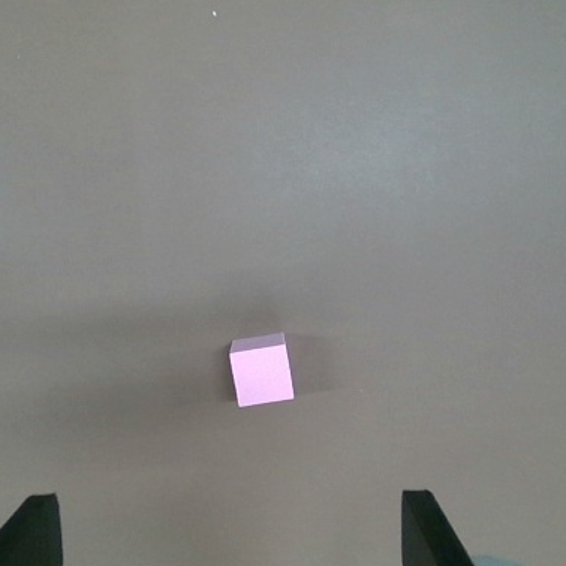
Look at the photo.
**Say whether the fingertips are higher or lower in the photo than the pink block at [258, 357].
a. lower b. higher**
a

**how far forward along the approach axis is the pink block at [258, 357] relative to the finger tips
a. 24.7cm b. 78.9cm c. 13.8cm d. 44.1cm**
d

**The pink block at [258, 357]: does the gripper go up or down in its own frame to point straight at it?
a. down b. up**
a

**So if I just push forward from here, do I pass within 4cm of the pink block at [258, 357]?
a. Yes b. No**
b

